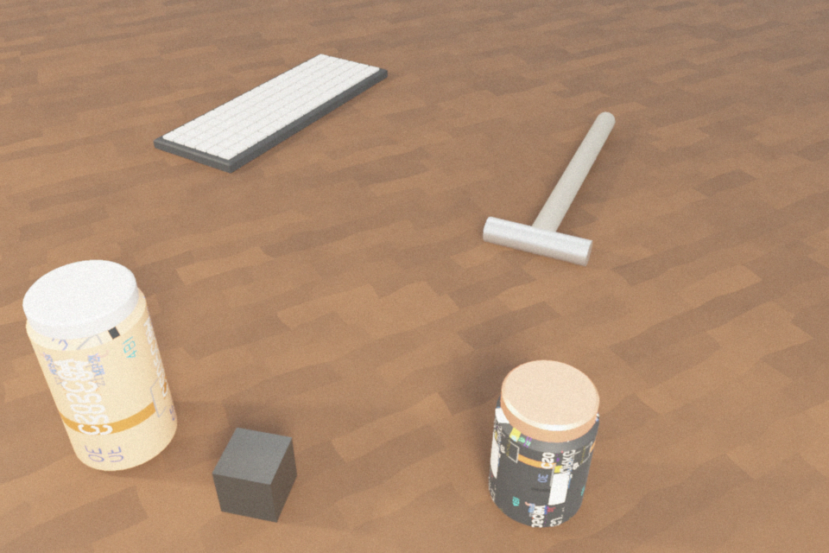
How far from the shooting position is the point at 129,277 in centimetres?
52.0

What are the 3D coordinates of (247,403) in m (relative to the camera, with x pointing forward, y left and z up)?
(0.625, 0.138, -0.104)

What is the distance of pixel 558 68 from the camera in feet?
3.971

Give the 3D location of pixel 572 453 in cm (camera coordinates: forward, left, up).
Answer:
(48.1, -10.1, -11.2)

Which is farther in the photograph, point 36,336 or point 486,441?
point 486,441

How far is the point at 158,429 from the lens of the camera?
0.566 meters

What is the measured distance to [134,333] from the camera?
1.683 ft

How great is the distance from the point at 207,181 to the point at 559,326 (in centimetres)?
47.0

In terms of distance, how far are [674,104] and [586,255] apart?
454mm

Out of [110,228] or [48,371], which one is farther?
[110,228]

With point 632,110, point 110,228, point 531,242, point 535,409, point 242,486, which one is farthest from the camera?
point 632,110

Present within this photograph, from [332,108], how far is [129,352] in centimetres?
63.5

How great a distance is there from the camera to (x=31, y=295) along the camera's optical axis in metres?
0.504

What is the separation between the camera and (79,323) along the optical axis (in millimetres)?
484

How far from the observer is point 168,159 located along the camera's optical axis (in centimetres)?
96.3

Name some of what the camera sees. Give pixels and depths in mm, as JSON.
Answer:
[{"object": "keyboard", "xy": [269, 112], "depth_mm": 1035}, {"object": "hammer", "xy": [556, 207], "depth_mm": 825}]

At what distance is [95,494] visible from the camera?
55.2 centimetres

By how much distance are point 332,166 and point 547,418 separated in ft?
1.832
